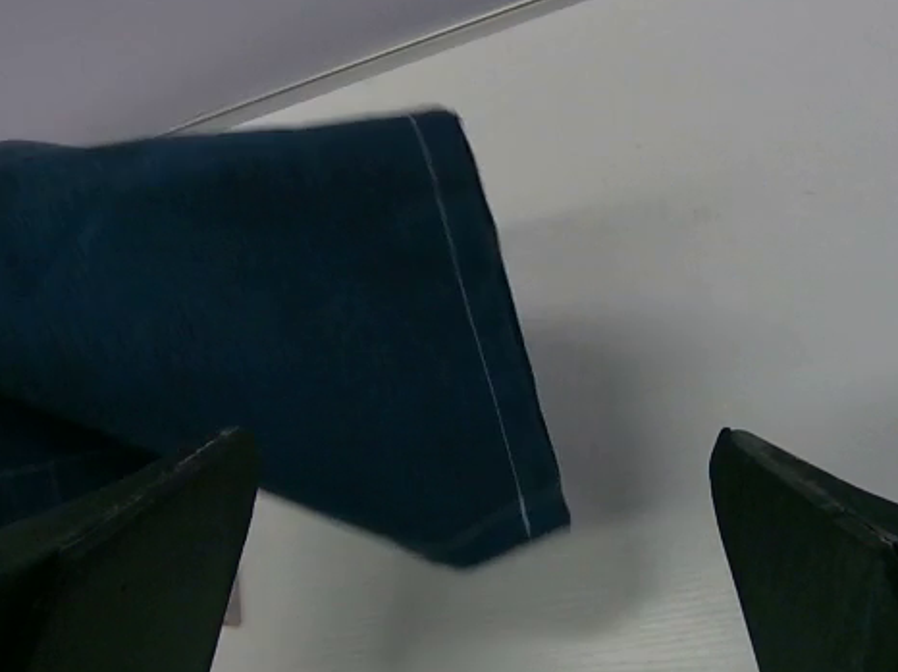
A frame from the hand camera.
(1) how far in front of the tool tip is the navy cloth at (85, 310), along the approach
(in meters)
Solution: ~0.077 m.
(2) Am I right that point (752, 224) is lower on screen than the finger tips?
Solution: No.
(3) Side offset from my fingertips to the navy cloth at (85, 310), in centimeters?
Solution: 12.2 cm left.
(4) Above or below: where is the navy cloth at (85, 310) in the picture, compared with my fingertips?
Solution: Above.
